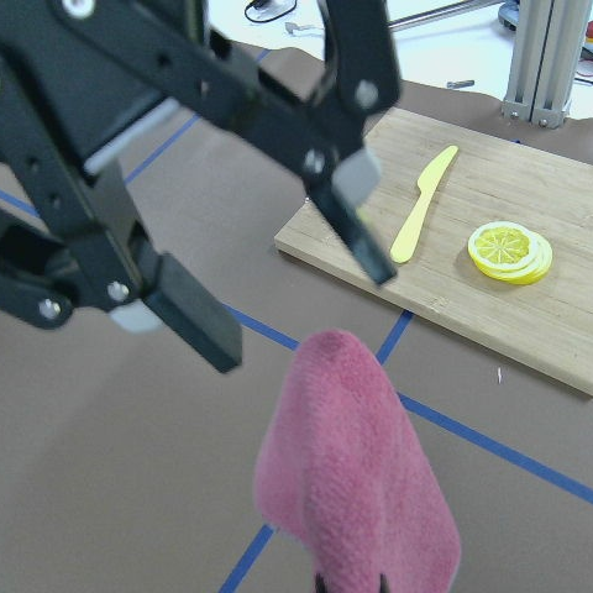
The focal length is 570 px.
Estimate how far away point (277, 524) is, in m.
0.183
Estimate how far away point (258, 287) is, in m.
0.537
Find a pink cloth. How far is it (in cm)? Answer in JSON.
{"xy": [346, 482], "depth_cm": 15.7}
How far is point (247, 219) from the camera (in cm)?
58.6
